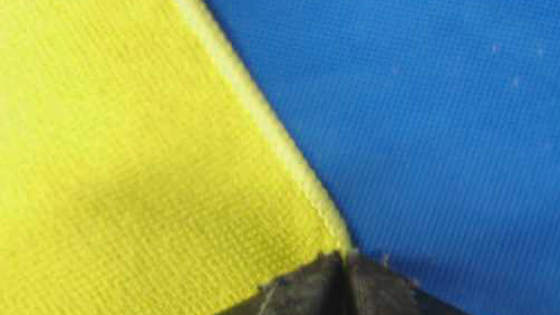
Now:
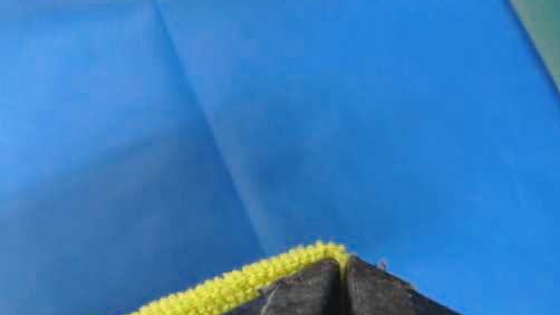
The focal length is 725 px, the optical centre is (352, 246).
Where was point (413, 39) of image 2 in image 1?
out of view
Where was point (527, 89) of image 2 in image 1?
out of view
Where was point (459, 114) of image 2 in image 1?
out of view
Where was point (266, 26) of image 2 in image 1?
out of view
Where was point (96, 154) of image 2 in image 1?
out of view
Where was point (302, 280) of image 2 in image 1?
on the gripper
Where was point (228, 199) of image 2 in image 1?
out of view
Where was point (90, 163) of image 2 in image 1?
out of view
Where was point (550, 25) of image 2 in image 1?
out of view
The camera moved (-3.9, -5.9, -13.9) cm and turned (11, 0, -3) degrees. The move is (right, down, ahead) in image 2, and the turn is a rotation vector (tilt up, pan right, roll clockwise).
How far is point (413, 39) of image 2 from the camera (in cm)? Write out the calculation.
Match in image 1: out of view, so can't triangulate
Depth: about 38.7 cm
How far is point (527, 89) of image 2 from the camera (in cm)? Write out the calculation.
Match in image 1: out of view, so can't triangulate
Depth: about 38.4 cm
